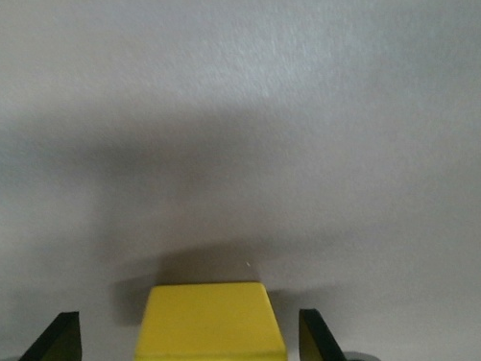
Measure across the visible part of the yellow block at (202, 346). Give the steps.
Real size ≈ 4.9 cm
Endpoints: (137, 346), (284, 346)
Size in the image = 284 - 137 = 147 px
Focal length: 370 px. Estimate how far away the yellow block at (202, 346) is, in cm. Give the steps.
Depth = focal length · real size / size in the image = 370 · 4.9 / 147 = 12.3 cm
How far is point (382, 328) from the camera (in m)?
0.17
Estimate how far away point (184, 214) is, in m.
0.15
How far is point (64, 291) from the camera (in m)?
0.16
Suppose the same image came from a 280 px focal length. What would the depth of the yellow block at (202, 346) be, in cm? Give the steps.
Depth = focal length · real size / size in the image = 280 · 4.9 / 147 = 9.3 cm
